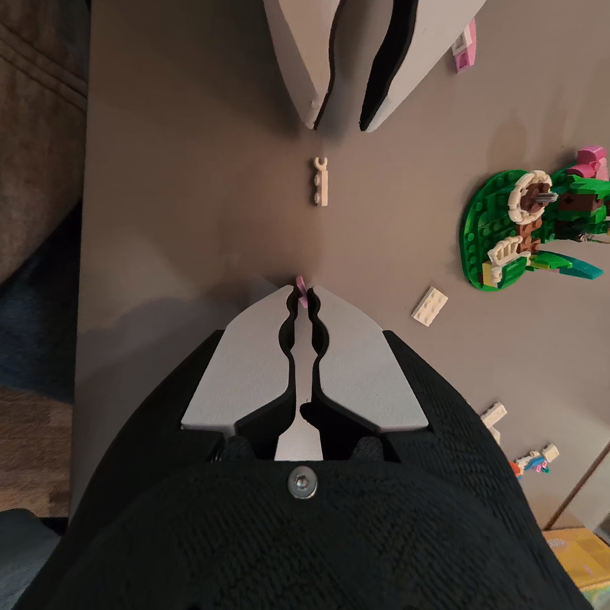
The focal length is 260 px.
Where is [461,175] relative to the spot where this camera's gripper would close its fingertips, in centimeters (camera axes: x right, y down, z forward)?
(9.3, -6.8, 0.7)

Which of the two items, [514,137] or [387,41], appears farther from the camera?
[514,137]

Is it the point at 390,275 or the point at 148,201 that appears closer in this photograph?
the point at 148,201

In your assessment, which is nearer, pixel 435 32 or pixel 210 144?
pixel 435 32

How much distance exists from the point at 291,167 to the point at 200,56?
0.05 m

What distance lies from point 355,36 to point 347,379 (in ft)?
0.48

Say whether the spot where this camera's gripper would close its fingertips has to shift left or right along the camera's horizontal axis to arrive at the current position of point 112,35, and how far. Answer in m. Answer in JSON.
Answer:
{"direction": "left", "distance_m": 0.070}

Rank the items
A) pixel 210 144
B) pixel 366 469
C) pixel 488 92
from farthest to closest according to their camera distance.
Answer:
pixel 488 92, pixel 210 144, pixel 366 469

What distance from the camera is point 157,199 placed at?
11.5 cm

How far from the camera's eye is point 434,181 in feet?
0.49

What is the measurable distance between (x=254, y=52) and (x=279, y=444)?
22.2cm

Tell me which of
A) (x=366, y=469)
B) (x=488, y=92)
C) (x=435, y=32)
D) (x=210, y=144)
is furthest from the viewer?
(x=488, y=92)

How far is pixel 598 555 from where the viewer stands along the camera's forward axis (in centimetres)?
37.8

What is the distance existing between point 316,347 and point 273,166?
0.09m

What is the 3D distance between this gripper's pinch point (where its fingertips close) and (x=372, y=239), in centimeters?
5.1

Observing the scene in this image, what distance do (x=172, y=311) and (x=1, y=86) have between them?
0.13m

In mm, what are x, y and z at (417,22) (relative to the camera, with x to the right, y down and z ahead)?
(34, -84, 76)

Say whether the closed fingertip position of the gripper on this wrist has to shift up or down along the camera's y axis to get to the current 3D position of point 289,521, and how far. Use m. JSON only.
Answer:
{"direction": "down", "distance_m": 0.046}

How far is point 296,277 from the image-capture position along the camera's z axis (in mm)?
146

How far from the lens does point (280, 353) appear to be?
85 millimetres

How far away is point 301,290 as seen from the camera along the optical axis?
137 mm

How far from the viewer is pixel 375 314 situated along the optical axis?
0.17 metres

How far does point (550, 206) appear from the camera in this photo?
0.530 ft

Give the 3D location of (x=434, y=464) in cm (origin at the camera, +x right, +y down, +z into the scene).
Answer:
(2.9, 3.5, 5.6)

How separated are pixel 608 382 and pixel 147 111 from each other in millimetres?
468

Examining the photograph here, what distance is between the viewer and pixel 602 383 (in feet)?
0.93

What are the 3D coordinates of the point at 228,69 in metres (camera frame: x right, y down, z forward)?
(-0.032, -0.098, 0.106)
